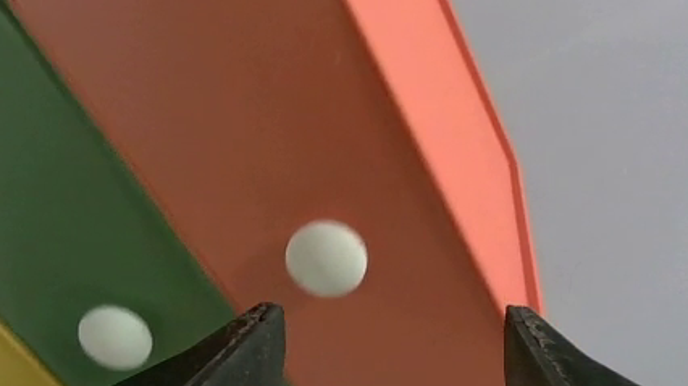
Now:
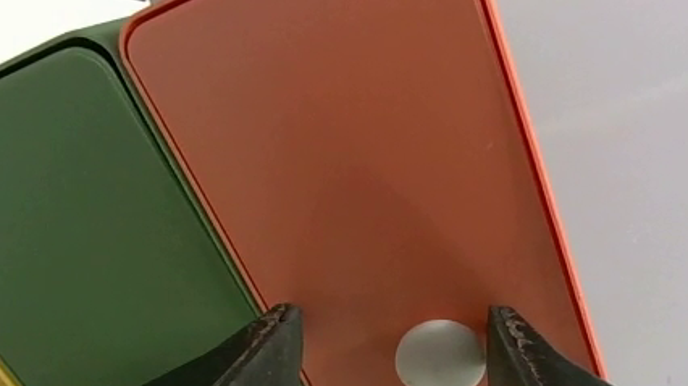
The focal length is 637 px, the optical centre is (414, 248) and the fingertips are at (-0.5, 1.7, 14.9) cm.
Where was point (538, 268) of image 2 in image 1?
[402, 170]
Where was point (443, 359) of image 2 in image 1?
[325, 257]
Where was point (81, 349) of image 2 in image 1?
[34, 274]
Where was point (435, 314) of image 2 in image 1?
[316, 216]
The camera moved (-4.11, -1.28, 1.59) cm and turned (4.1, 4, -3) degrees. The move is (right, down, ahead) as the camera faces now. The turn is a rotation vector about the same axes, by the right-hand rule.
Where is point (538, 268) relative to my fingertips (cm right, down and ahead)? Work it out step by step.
In image 1: (402, 170)
Lens distortion: small
Corrected for the turn = (402, 170) rotated by (-4.1, -4, 3) degrees = (361, 214)
Shift in x = 361 - 538 = -177 px
Pixels from centre = 361 - 414 = -53 px
Depth = (focal length * move right - pixels from centre * move ahead) / shift = (637 * (-4.11) - (-53) * 1.59) / (-177) = (-2618.07 - (-84.27)) / (-177) = -2533.8 / (-177) = 14.3 cm
Right of the camera = (x - centre x) * depth / focal length = (538 - 414) * 14.3 / 637 = 2.8 cm
Down from the camera = (y - centre y) * depth / focal length = (268 - 248) * 14.3 / 637 = 0.4 cm
Offset = (right, down, depth) - fingertips = (2.8, 0.4, 14.3) - (-0.5, 1.7, 14.9) = (3.3, -1.3, -0.6) cm
Between the fingers? maybe
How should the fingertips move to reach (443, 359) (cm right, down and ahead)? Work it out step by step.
In image 1: (325, 257)
Lens distortion: small
Corrected for the turn = (325, 257) rotated by (-4.1, -4, 3) degrees = (277, 297)
Shift in x = 277 - 443 = -166 px
Pixels from centre = 277 - 414 = -137 px
Depth = (focal length * move right - pixels from centre * move ahead) / shift = (637 * (-4.11) - (-137) * 1.59) / (-166) = (-2618.07 - (-217.83)) / (-166) = -2400.24 / (-166) = 14.5 cm
Right of the camera = (x - centre x) * depth / focal length = (443 - 414) * 14.5 / 637 = 0.7 cm
Down from the camera = (y - centre y) * depth / focal length = (359 - 248) * 14.5 / 637 = 2.5 cm
Offset = (right, down, depth) - fingertips = (0.7, 2.5, 14.5) - (-0.5, 1.7, 14.9) = (1.2, 0.8, -0.4) cm
Between the fingers? yes
